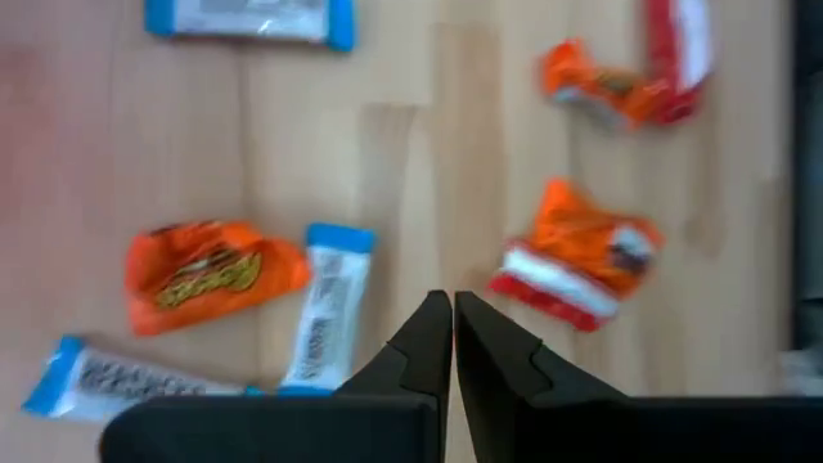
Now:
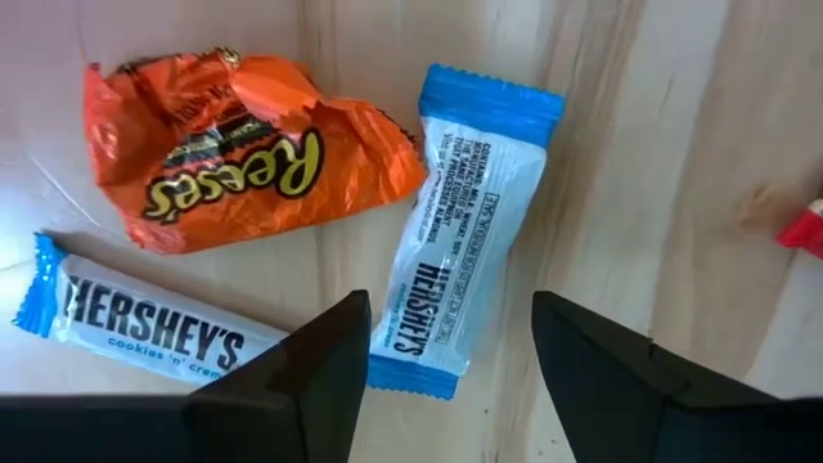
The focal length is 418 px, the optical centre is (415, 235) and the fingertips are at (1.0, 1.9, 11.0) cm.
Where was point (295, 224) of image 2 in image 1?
[243, 305]
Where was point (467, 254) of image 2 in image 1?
[338, 309]
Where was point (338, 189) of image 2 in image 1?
[268, 284]
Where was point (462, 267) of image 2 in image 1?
[337, 316]
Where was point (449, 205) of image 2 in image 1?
[325, 286]
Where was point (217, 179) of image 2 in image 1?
[203, 283]
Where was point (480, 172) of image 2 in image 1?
[338, 270]
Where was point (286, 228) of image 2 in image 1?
[238, 307]
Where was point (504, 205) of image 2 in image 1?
[351, 283]
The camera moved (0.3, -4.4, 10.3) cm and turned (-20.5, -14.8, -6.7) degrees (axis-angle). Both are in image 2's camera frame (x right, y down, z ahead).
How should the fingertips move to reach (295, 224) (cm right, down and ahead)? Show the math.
In image 1: (243, 305)
Lens distortion: small
Corrected for the turn = (243, 305) rotated by (20.5, 14.8, 6.7) degrees = (361, 140)
Disparity in y = 140 − 224 = -84 px
Pixels from centre = 140 − 235 = -95 px
Depth = (focal length × move down − pixels from centre × move ahead) / disparity = (418 × (-4.4) − (-95) × 10.3) / (-84) = (-1839.2 − (-978.5)) / (-84) = -860.7 / (-84) = 10.2 cm
Right of the camera = (x − centre x) × depth / focal length = (295 − 415) × 10.2 / 418 = -2.9 cm
Down from the camera = (y − centre y) × depth / focal length = (224 − 235) × 10.2 / 418 = -0.3 cm
From the fingertips = (right, down, depth) − fingertips = (-2.9, -0.3, 10.2) − (1.0, 1.9, 11.0) = (-3.9, -2.2, -0.8) cm
Between the fingers? no
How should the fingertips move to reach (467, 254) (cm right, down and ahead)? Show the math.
In image 1: (338, 309)
Lens distortion: small
Corrected for the turn = (338, 309) rotated by (20.5, 14.8, 6.7) degrees = (449, 154)
Disparity in y = 154 − 254 = -100 px
Pixels from centre = 154 − 235 = -81 px
Depth = (focal length × move down − pixels from centre × move ahead) / disparity = (418 × (-4.4) − (-81) × 10.3) / (-100) = (-1839.2 − (-834.3)) / (-100) = -1004.9 / (-100) = 10.0 cm
Right of the camera = (x − centre x) × depth / focal length = (467 − 415) × 10.0 / 418 = 1.2 cm
Down from the camera = (y − centre y) × depth / focal length = (254 − 235) × 10.0 / 418 = 0.5 cm
From the fingertips = (right, down, depth) − fingertips = (1.2, 0.5, 10.0) − (1.0, 1.9, 11.0) = (0.2, -1.4, -1.0) cm
Between the fingers? maybe
